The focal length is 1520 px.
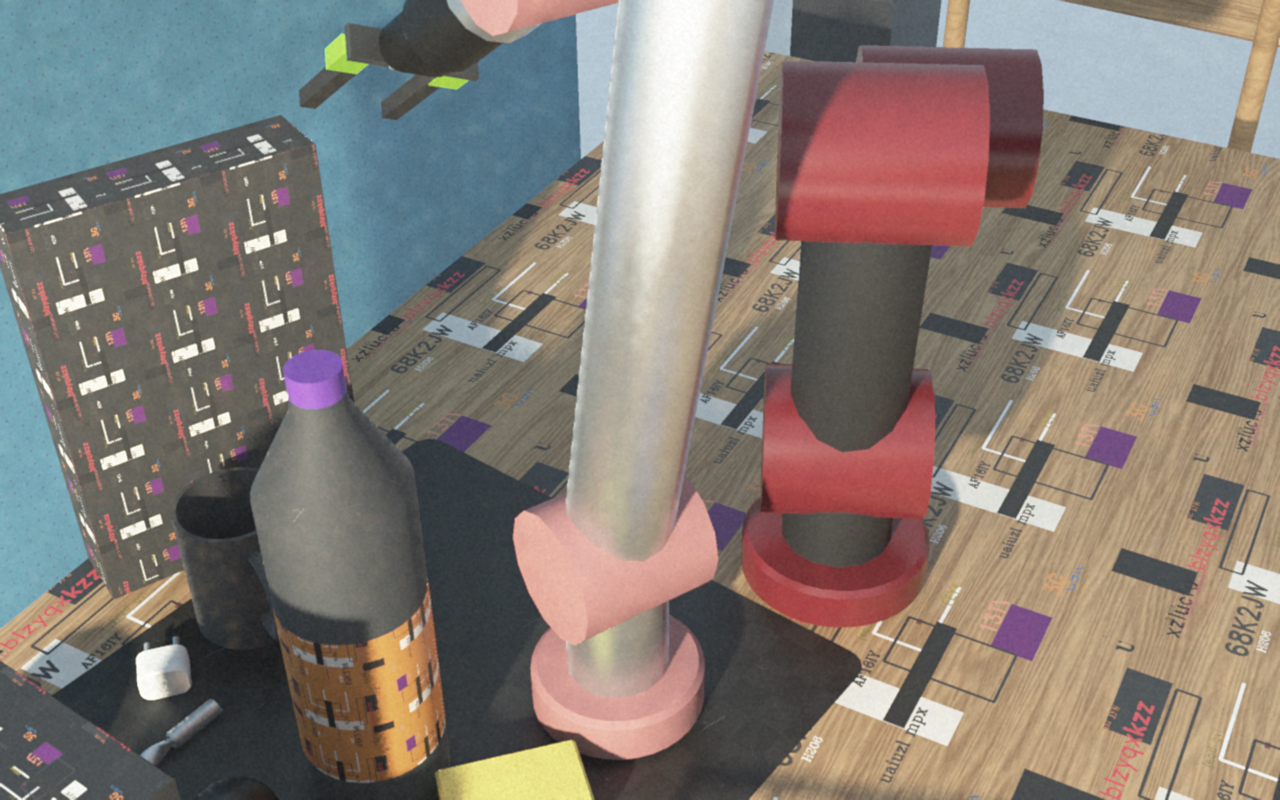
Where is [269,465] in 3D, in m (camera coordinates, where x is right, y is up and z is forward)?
(-0.194, -0.034, 0.796)

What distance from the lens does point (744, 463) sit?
1.20m

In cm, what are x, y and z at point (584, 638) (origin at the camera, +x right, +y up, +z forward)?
(-3.3, -14.0, 89.2)

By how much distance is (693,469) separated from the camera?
119.8 centimetres

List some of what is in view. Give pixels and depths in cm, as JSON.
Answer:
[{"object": "mug", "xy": [225, 563], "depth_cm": 99.6}, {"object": "bottle", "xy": [350, 593], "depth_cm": 81.1}]

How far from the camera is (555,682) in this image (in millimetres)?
970

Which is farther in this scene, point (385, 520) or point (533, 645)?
point (533, 645)

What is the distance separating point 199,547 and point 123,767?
0.34m

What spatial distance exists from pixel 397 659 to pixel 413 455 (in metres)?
0.38

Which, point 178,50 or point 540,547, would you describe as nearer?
point 540,547

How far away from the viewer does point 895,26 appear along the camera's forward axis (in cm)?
216.1

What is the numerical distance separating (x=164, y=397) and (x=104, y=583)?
16.4cm

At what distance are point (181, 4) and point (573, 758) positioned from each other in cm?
79.8

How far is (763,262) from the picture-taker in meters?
1.45

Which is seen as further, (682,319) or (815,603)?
(815,603)

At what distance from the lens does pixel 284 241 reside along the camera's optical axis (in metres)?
1.02

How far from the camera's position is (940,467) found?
1197 mm

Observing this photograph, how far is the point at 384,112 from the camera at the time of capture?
3.508 feet
